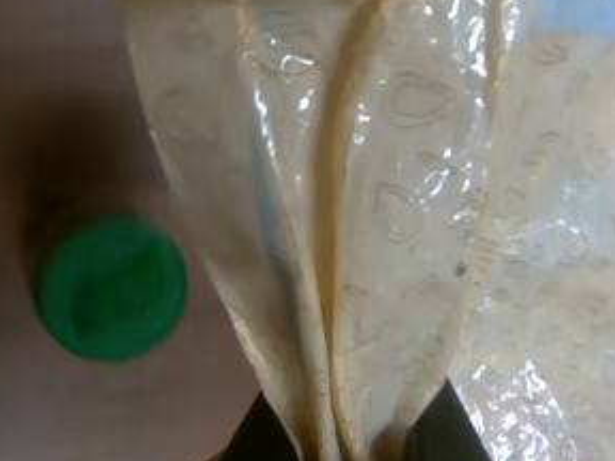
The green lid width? 6.5 cm
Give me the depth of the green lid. 31.6 cm
